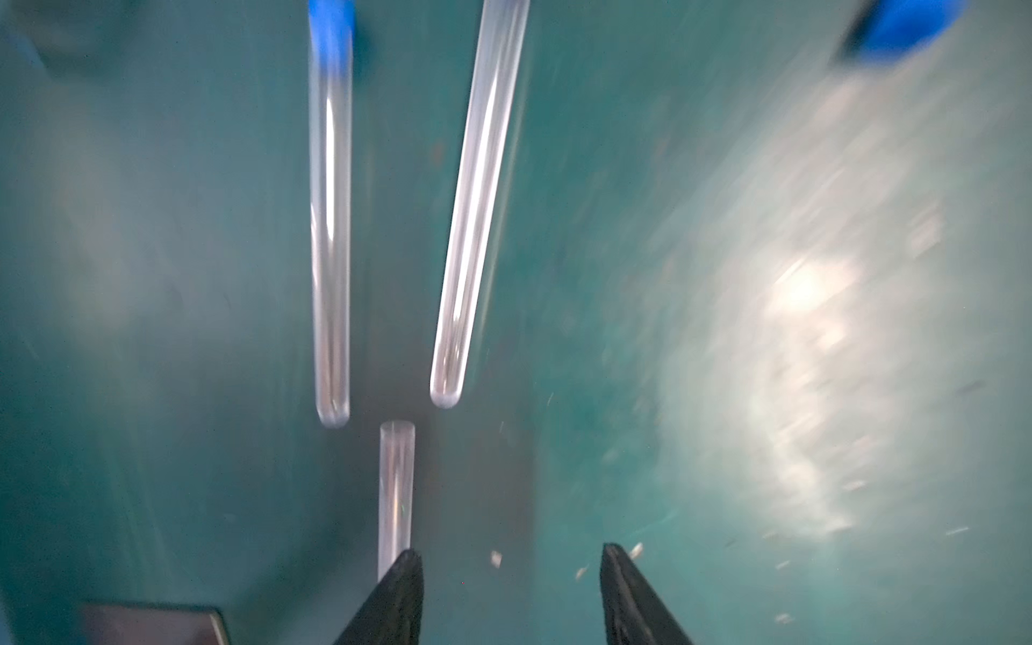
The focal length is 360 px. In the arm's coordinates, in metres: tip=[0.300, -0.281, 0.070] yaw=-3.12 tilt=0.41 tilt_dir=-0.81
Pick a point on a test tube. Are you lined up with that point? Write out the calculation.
Test tube: pixel (503, 21)
Where the gripper would land: (548, 457)
Offset right in the picture ≈ -0.018 m
Offset up in the picture ≈ 0.150 m
Picture right, in the arm's axes = (cos(yaw), sin(yaw)) = (cos(-3.12), sin(-3.12)) = (-1.000, -0.022)
Picture up, in the arm's axes = (-sin(yaw), cos(yaw)) = (0.022, -1.000)
Move = offset right * picture right + offset up * picture up = -0.018 * (-1.000, -0.022) + 0.150 * (0.022, -1.000) = (0.021, -0.150) m
Goal = tip + move = (0.300, -0.281) + (0.021, -0.150) = (0.321, -0.431) m
Length of the move = sqrt(0.021^2 + (-0.150)^2) = 0.151 m
Lined up (within 0.02 m)? 0.151 >= 0.02, so no
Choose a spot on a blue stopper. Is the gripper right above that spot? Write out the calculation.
Blue stopper: pixel (904, 25)
Where the gripper would land: (548, 457)
Offset right in the picture ≈ 0.095 m
Offset up in the picture ≈ 0.131 m
Picture right, in the arm's axes = (cos(yaw), sin(yaw)) = (cos(-3.12), sin(-3.12)) = (-1.000, -0.022)
Picture up, in the arm's axes = (-sin(yaw), cos(yaw)) = (0.022, -1.000)
Move = offset right * picture right + offset up * picture up = 0.095 * (-1.000, -0.022) + 0.131 * (0.022, -1.000) = (-0.092, -0.133) m
Goal = tip + move = (0.300, -0.281) + (-0.092, -0.133) = (0.208, -0.414) m
Length of the move = sqrt((-0.092)^2 + (-0.133)^2) = 0.162 m
Lined up (within 0.02 m)? 0.162 >= 0.02, so no
